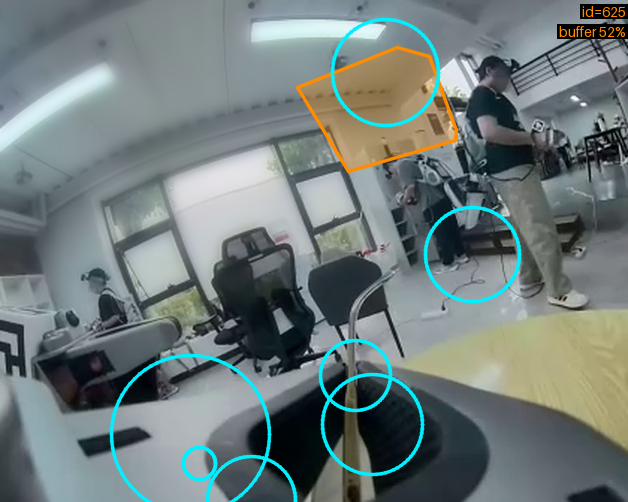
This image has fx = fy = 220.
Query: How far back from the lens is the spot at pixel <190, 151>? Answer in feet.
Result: 8.6 feet
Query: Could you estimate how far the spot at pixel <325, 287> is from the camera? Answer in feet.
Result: 4.1 feet
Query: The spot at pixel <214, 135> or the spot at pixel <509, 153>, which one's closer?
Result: the spot at pixel <509, 153>
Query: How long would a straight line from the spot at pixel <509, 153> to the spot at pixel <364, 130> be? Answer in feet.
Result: 8.6 feet
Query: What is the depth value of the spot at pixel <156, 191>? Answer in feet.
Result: 9.0 feet
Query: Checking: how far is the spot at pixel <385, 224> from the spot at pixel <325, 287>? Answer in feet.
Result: 6.5 feet
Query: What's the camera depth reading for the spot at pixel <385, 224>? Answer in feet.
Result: 9.6 feet
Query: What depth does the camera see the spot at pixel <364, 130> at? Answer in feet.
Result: 10.5 feet
